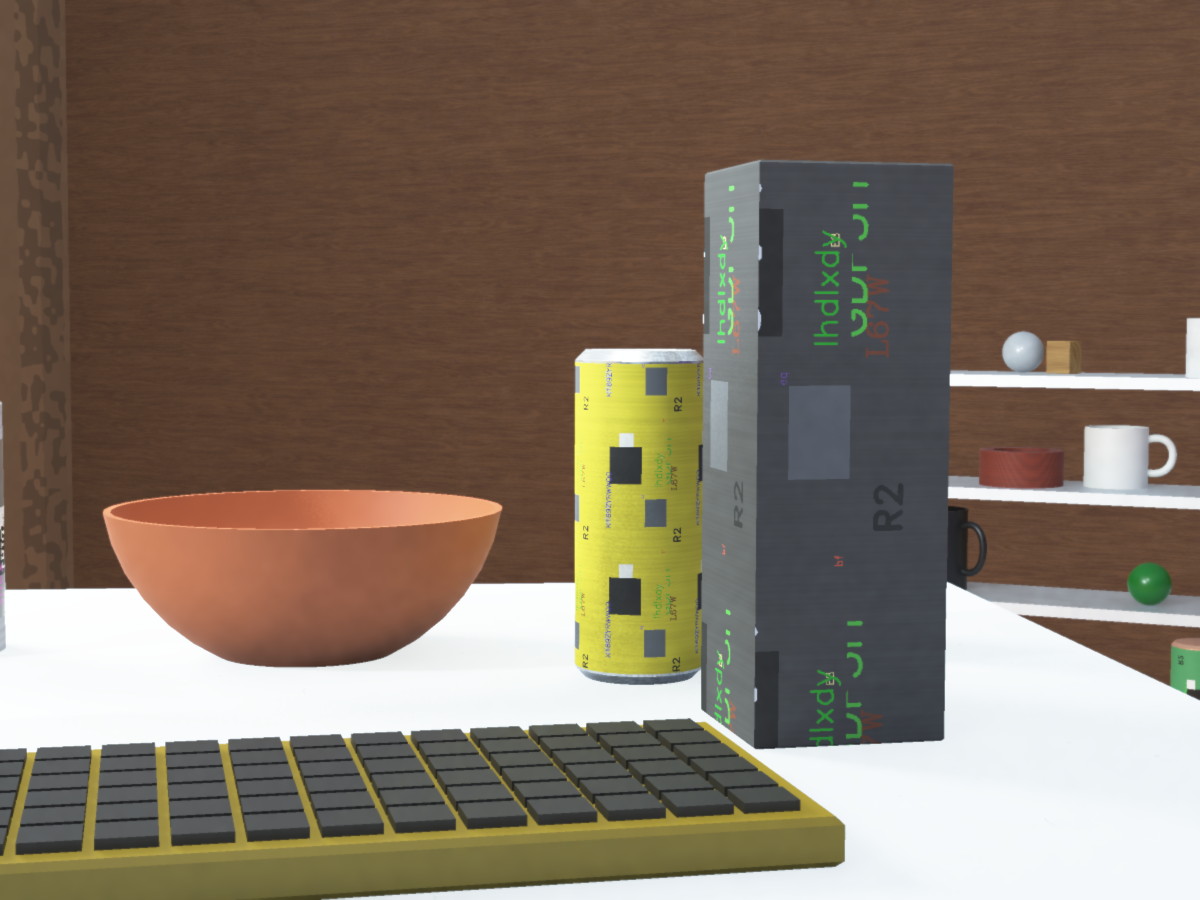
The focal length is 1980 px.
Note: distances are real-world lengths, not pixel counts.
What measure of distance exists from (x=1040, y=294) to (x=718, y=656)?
359.1cm

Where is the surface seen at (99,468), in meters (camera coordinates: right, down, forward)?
(-1.340, 0.050, 5.296)

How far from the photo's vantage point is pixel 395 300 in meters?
4.863

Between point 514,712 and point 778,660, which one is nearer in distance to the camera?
point 778,660

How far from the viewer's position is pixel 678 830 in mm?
524

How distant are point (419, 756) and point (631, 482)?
0.686 ft

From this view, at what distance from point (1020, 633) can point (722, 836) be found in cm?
43.3

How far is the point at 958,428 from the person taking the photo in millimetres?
4270

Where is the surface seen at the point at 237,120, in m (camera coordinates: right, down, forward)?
(-0.923, -0.839, 5.033)

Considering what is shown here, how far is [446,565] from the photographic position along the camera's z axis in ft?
2.683

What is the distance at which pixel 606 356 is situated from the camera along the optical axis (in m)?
0.787

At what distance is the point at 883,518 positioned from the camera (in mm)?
682

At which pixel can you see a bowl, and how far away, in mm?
(303, 571), 784 mm

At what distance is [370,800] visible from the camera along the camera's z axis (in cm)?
53.8

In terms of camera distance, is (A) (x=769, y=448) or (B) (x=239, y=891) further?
(A) (x=769, y=448)

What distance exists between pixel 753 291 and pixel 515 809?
0.723 feet

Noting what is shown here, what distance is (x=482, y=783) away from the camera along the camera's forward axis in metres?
0.559

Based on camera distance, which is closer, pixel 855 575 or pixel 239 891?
pixel 239 891

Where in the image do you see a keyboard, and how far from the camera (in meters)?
[399, 813], 0.524 meters
